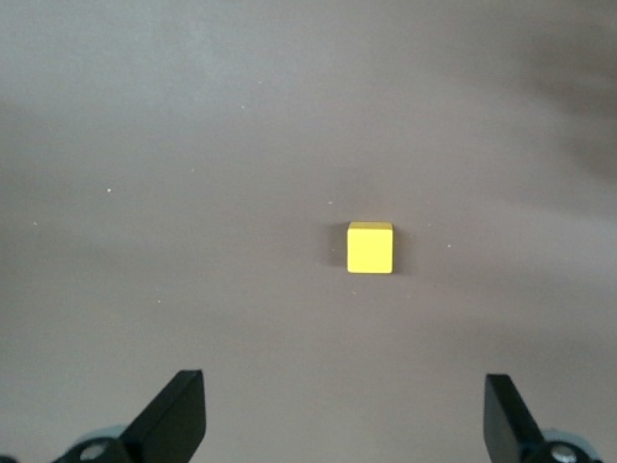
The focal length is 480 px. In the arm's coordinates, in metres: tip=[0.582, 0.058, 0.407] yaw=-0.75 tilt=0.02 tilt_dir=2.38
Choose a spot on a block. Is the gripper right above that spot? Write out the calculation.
Block: at (369, 247)
Going straight down, the gripper lands at: (373, 228)
Offset right in the picture ~ -0.005 m
Offset up in the picture ~ -0.021 m
Picture right, in the arm's axes = (cos(yaw), sin(yaw)) = (cos(-0.75), sin(-0.75)) = (0.732, -0.682)
Picture up, in the arm's axes = (-sin(yaw), cos(yaw)) = (0.682, 0.732)
Move = offset right * picture right + offset up * picture up = -0.005 * (0.732, -0.682) + (-0.021) * (0.682, 0.732) = (-0.018, -0.012) m
Goal = tip + move = (0.582, 0.058) + (-0.018, -0.012) = (0.564, 0.046) m
Distance to move = sqrt((-0.018)**2 + (-0.012)**2) = 0.022 m
Lined up (within 0.02 m)? 0.022 >= 0.02, so no
